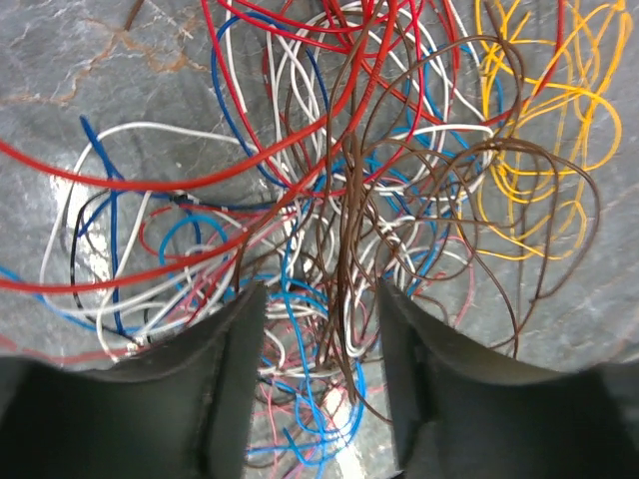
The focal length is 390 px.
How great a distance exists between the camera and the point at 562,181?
0.910 feet

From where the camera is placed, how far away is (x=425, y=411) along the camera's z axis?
3.05 inches

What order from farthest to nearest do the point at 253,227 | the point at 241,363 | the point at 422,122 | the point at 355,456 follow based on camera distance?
the point at 355,456 → the point at 422,122 → the point at 253,227 → the point at 241,363

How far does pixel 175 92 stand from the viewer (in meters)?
0.177

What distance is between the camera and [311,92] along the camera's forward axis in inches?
7.36

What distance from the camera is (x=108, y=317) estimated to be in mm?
189

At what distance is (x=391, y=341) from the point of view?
0.115 metres

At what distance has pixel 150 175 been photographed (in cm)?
18.1

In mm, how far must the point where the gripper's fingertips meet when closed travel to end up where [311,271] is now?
68

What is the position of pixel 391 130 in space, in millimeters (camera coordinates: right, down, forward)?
(37, -61, 216)

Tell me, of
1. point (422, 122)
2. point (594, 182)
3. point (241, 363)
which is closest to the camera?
point (241, 363)

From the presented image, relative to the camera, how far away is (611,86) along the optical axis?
273mm

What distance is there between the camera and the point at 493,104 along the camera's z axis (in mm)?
238

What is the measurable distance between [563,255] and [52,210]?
1.080 feet

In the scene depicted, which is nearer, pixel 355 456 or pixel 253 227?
pixel 253 227

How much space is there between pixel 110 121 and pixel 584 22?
288 mm

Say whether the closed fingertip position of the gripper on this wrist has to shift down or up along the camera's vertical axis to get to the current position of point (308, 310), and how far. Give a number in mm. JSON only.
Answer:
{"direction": "down", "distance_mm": 20}

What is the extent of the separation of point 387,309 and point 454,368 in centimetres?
5.3

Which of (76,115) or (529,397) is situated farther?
(76,115)

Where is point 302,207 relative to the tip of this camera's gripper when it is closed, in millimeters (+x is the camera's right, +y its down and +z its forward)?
(-10, -35, 42)

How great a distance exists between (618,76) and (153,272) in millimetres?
327

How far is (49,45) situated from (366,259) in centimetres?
17.9

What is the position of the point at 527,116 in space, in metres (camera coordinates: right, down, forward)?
(0.131, -0.081, 0.251)

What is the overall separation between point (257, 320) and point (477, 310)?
20.2 centimetres

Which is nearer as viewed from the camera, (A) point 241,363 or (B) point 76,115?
(A) point 241,363

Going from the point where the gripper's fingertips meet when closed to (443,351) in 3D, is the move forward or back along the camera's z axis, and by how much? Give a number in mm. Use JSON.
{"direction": "back", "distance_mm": 69}

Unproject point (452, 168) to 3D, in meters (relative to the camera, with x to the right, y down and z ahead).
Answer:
(0.076, -0.044, 0.233)
